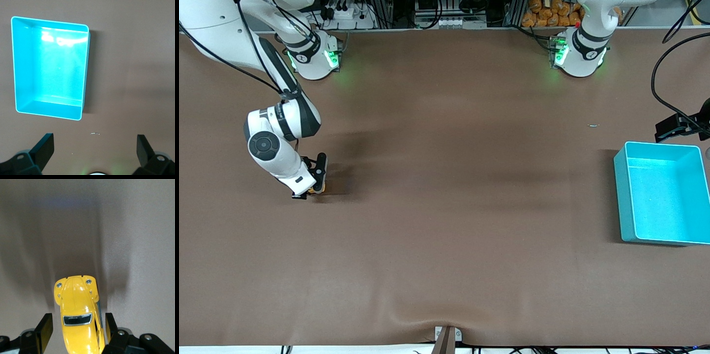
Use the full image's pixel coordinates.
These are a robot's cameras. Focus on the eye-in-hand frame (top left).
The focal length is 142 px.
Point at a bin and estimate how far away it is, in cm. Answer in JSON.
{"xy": [48, 69], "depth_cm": 56.3}
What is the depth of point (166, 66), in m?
0.542
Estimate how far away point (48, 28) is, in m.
0.520
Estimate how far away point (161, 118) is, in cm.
60.1
